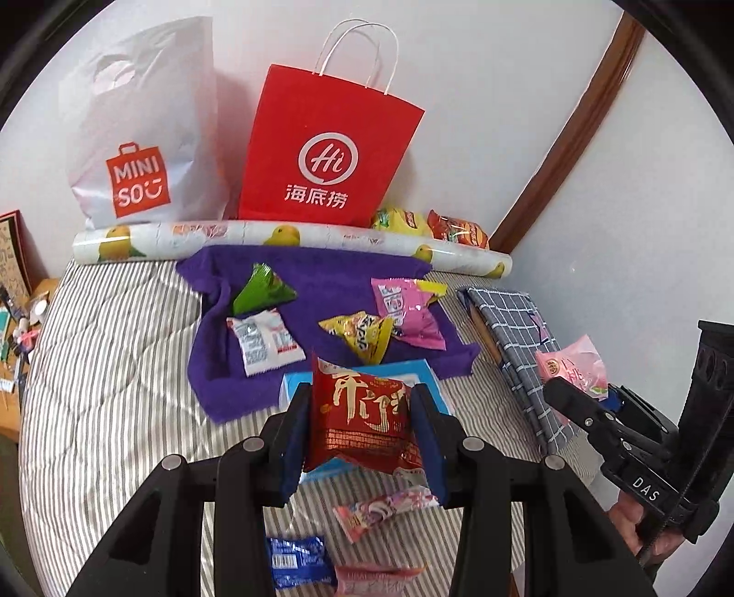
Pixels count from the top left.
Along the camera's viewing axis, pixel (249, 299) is 0.30 m out.
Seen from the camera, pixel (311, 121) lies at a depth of 0.29 m.
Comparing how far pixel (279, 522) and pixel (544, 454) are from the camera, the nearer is pixel (279, 522).
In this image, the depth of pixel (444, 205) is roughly 0.62 m.
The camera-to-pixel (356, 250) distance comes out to 0.43 m.
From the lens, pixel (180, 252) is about 0.31 m away.
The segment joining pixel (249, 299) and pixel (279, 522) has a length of 0.23 m.
